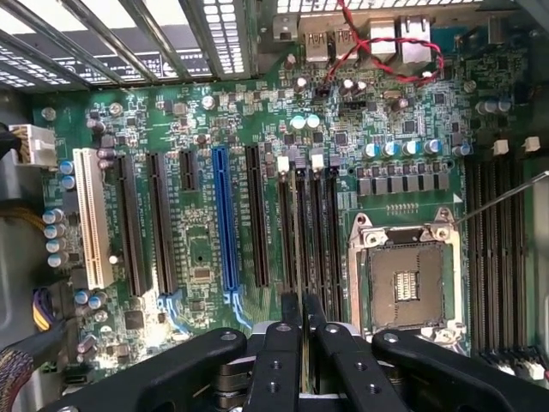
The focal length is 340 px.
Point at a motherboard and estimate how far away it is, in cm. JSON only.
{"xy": [210, 199], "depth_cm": 22.1}
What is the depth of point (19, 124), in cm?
20.6
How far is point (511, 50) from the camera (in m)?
0.222
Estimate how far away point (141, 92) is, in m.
0.214
